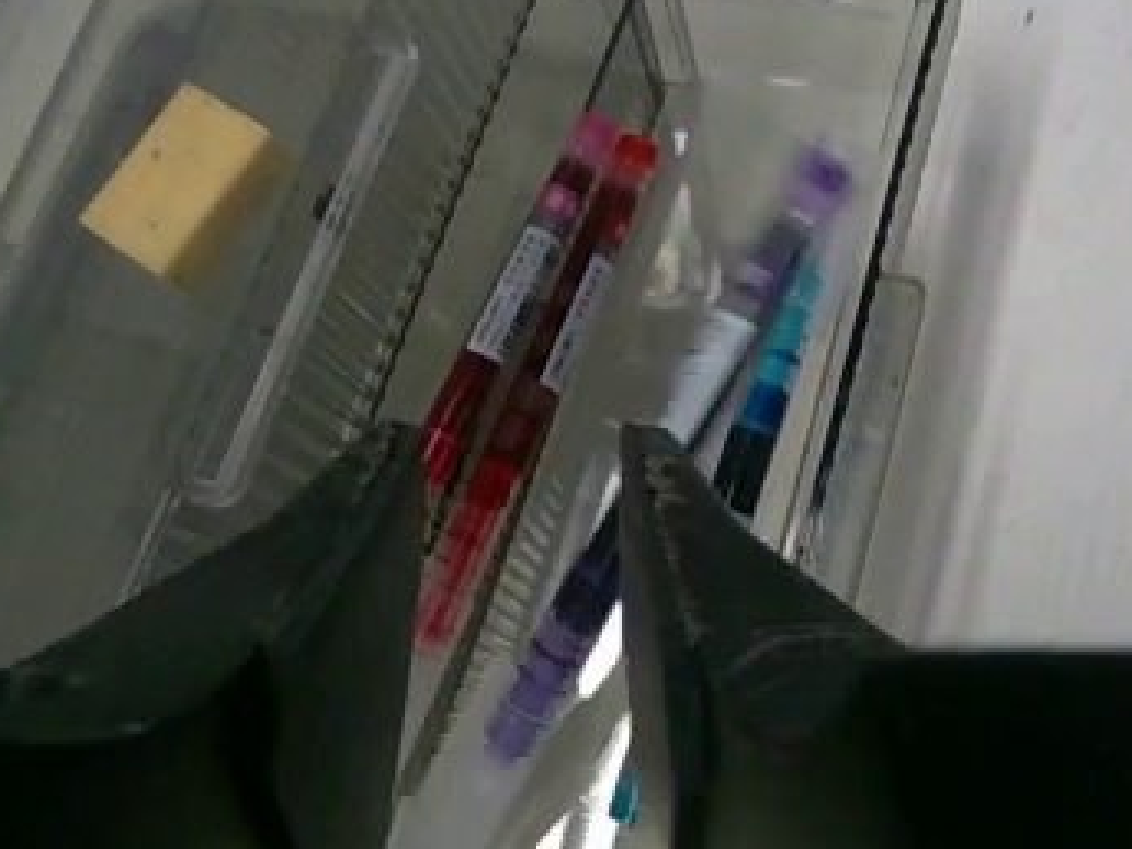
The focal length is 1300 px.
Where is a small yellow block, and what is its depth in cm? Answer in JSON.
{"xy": [169, 212], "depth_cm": 23.1}
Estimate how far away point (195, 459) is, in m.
0.17
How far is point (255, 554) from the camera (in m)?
0.10
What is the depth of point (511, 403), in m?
0.26
